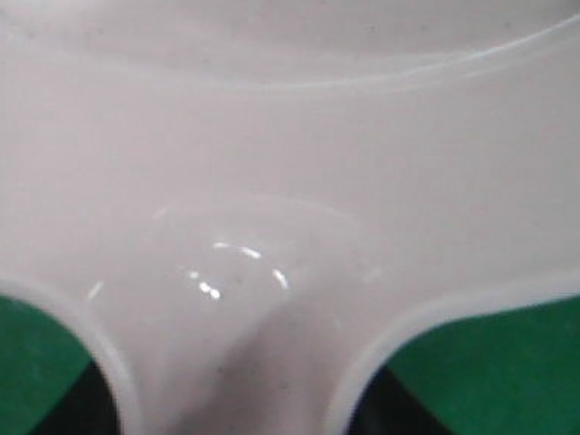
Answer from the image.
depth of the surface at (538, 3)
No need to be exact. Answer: About 12 cm
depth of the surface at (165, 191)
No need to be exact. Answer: About 12 cm
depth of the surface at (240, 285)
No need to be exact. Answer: About 11 cm
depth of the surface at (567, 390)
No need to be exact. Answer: About 19 cm
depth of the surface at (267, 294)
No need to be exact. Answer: About 11 cm
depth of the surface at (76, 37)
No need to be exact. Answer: About 14 cm
